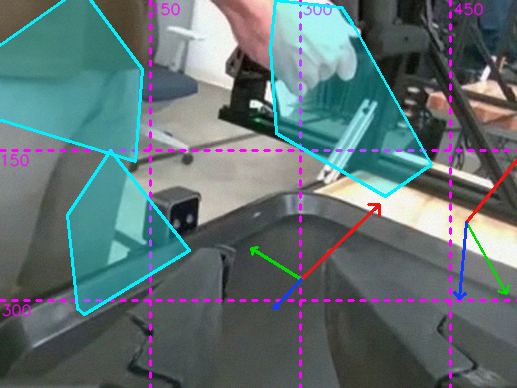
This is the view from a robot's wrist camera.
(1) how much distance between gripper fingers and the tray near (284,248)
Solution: 40.4 cm.
